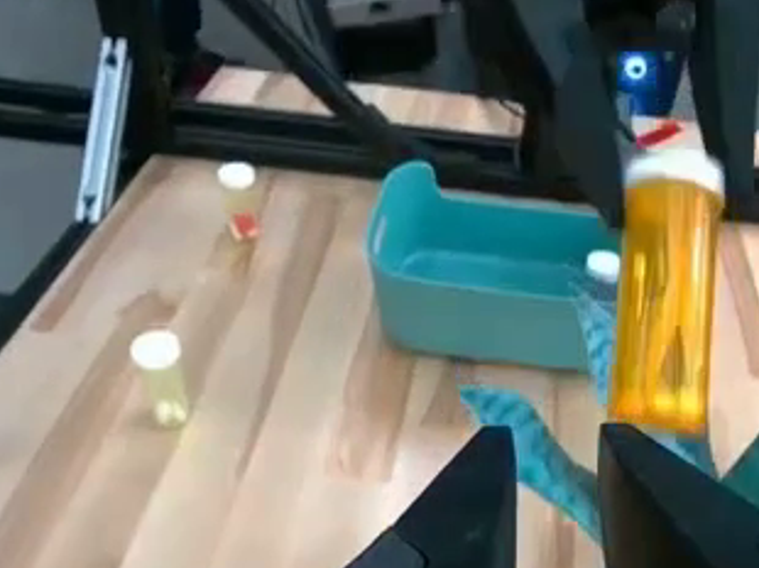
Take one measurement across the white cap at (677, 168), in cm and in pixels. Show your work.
Actual size ≈ 2.1 cm
Edges: (629, 163), (721, 173)
Size in the image = √((721 − 629)² + (173 − 163)²) = 93 px
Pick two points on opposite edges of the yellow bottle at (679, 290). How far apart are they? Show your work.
Actual size ≈ 2.0 cm
Edges: (620, 286), (713, 293)
Size in the image = √((713 − 620)² + (293 − 286)²) = 93 px
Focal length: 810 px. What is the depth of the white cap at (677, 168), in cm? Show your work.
Distance = focal length × actual size / size in the image = 810 × 2.1 / 93 = 18.3 cm
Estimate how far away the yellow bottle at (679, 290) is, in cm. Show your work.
Distance = focal length × actual size / size in the image = 810 × 2.0 / 93 = 17.4 cm
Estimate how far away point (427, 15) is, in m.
0.228
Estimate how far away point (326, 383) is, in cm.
53.6
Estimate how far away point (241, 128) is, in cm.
75.6
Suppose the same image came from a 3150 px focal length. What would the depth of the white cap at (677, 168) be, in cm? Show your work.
Distance = focal length × actual size / size in the image = 3150 × 2.1 / 93 = 71.1 cm
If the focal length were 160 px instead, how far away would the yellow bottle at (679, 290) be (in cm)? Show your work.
Distance = focal length × actual size / size in the image = 160 × 2.0 / 93 = 3.4 cm
